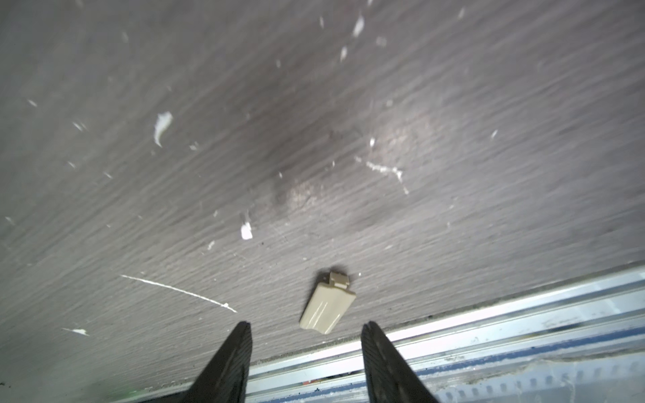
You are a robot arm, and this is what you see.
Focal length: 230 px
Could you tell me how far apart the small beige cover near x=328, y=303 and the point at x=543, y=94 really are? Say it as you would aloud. fourteen centimetres
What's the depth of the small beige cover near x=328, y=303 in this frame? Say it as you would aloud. fourteen centimetres
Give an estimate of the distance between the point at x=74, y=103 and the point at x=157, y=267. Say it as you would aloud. nine centimetres
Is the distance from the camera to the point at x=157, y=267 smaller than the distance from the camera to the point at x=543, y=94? no
